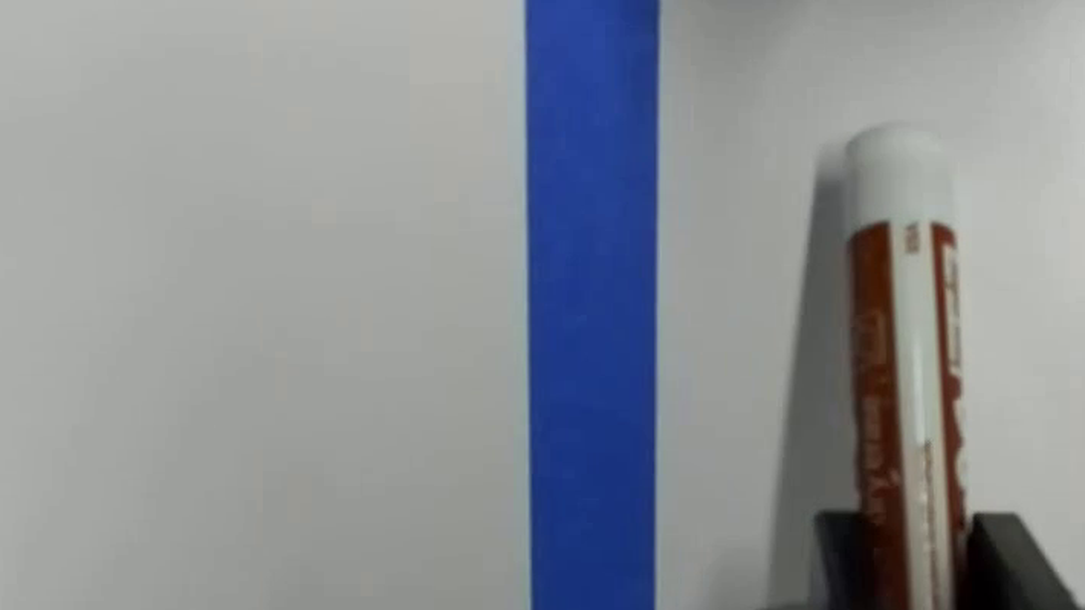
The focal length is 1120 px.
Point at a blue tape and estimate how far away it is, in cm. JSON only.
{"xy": [576, 390], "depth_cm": 20.6}
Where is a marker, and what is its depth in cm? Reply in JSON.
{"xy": [903, 257], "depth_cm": 17.1}
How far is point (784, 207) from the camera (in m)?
0.199
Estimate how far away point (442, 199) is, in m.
0.203
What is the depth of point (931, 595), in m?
0.160
